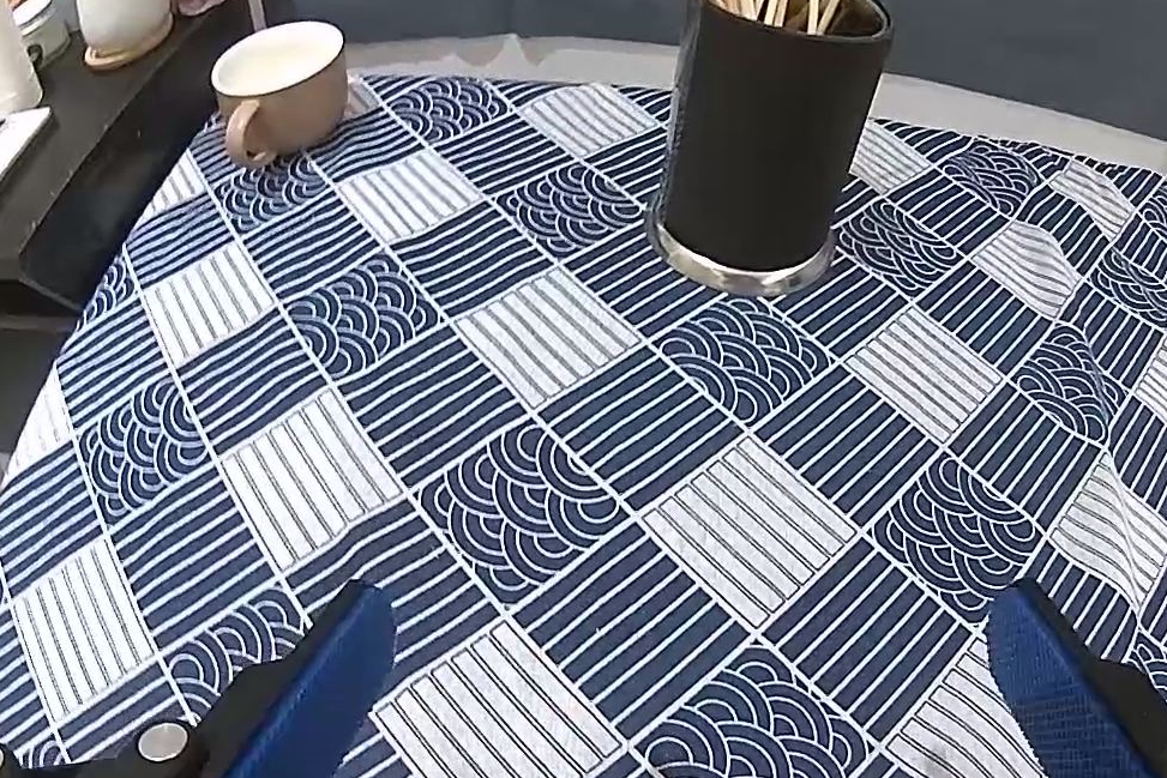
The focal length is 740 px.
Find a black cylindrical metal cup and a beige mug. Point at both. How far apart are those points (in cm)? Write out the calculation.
Black cylindrical metal cup: pixel (773, 106), depth ≈ 33.7 cm
Beige mug: pixel (280, 83), depth ≈ 41.9 cm
Difference across the image ≈ 32.7 cm
Depth difference = 41.9 − 33.7 = 8.2 cm
Distance = √(difference across the image² + depth difference²) = √(32.7² + 8.2²) = 33.7 cm
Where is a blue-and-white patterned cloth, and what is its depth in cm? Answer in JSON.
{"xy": [692, 549], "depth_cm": 32.9}
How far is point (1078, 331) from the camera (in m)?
0.44
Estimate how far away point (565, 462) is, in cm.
34.8
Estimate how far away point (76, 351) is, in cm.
33.7
